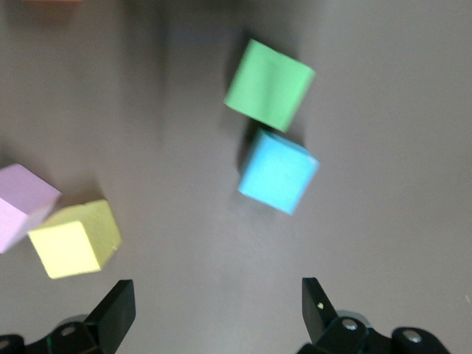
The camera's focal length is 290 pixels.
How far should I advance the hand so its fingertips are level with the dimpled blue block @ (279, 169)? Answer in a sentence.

In the pointing direction, the distance still to close between the jaws and the dimpled blue block @ (279, 169) is 120 millimeters.

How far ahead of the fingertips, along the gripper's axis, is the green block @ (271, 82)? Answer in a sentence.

Ignoring sideways offset, the green block @ (271, 82) is ahead of the fingertips along the gripper's axis by 106 millimeters.

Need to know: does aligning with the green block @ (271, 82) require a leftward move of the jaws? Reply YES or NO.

NO.

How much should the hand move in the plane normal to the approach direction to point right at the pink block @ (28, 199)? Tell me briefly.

You'd move 212 millimeters to the left and 21 millimeters up.

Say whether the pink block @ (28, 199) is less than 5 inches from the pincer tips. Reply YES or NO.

NO.

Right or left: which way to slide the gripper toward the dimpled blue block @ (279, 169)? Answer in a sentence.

The side of the gripper that the dimpled blue block @ (279, 169) is on is the right.

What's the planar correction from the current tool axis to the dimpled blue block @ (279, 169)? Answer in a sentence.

The gripper should go 52 millimeters to the right and 55 millimeters up.

